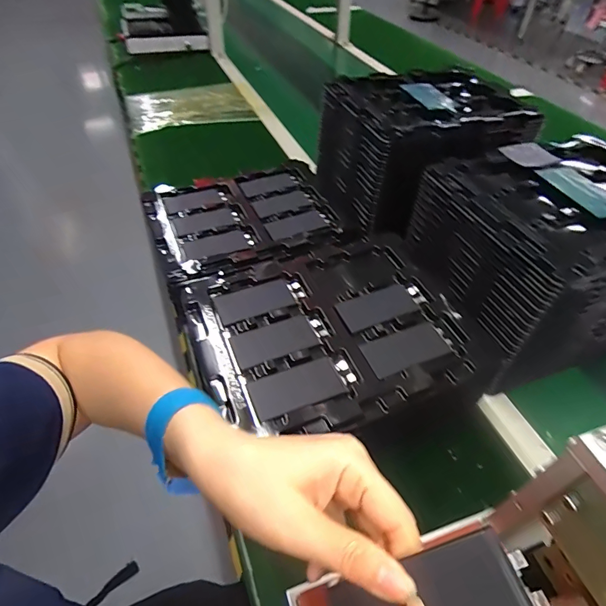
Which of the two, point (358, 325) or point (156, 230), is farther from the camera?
point (156, 230)

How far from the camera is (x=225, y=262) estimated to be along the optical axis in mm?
529

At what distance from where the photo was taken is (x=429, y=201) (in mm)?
502

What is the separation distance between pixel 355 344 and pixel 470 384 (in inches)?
5.58

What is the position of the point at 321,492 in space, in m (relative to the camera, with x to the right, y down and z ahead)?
(0.009, 0.095, 0.204)

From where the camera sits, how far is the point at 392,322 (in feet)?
1.403

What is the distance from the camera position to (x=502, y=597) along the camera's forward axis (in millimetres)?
167

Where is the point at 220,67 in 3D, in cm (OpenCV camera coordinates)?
(-27.8, -79.5, 137.3)

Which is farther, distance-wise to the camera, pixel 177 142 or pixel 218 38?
pixel 218 38

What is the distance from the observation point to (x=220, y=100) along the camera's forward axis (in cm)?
107.9

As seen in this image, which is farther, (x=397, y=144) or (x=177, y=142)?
(x=177, y=142)

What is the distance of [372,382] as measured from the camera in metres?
0.373

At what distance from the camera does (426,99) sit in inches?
24.63

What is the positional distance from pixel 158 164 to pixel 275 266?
0.765 metres

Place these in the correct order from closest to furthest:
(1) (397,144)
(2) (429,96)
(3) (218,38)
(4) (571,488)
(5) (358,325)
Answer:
(4) (571,488) < (5) (358,325) < (1) (397,144) < (2) (429,96) < (3) (218,38)

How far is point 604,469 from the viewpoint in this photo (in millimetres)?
186

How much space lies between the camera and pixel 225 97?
3.586ft

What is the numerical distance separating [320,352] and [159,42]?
1.439m

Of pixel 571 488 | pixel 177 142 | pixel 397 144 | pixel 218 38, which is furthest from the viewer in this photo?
pixel 218 38

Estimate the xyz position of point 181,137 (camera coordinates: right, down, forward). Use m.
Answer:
(-0.310, -0.423, 1.039)

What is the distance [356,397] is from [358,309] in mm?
109

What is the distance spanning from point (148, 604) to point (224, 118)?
0.998 meters

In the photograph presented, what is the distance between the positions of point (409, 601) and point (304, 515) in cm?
5.6
